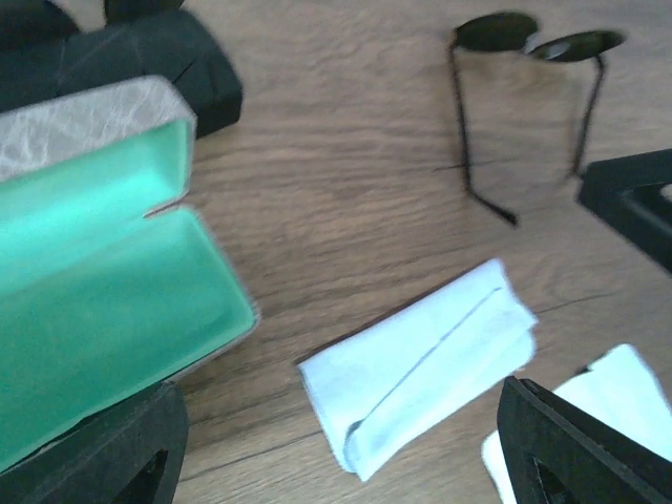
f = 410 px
The spot at pixel x=139, y=40 is how far from the spot at pixel x=83, y=71, in millimeters? Roughly is fine.
Roughly 30 mm

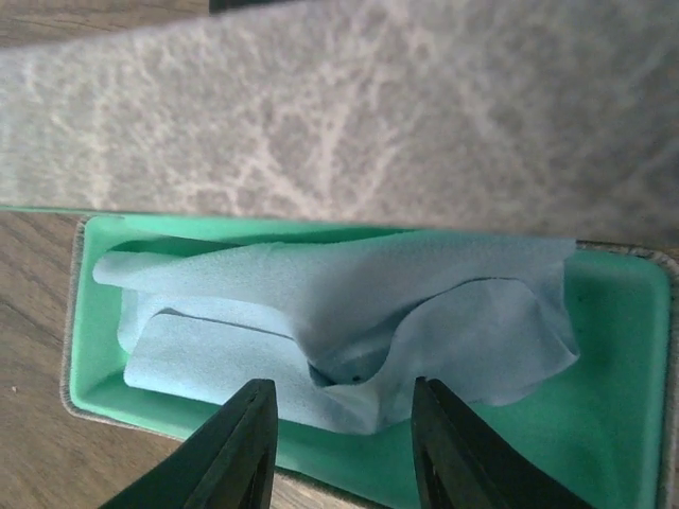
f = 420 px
The spot at pixel x=121, y=136 is how far from the spot at pixel x=571, y=417, in millimeters? Roughly is fine.
Roughly 104 mm

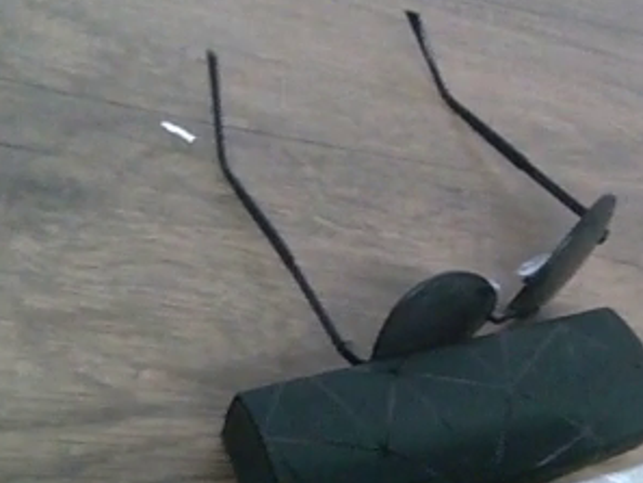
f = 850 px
The spot at pixel x=48, y=133 is how far from the spot at pixel x=89, y=148, in millimeters? Roughly is fine.
Roughly 16 mm

